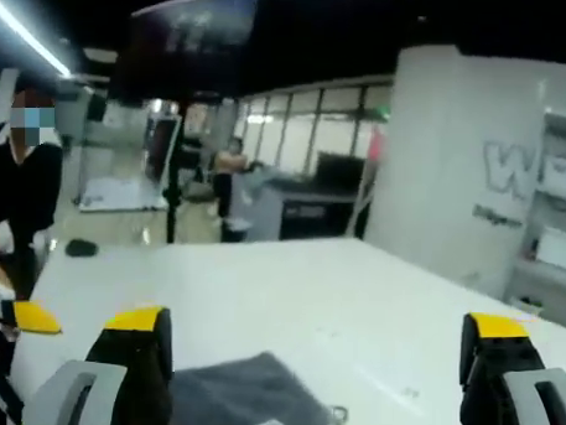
The distance between the lens and the point at (352, 226) is 2.82m.
The point at (382, 403) and the point at (265, 319) sit about 0.28m from each other.
Relative to the camera, the point at (265, 319) sits at a depth of 0.50m.
The distance from the camera to the point at (250, 236) is 2.64m.
The point at (492, 212) is at a depth of 1.84m.
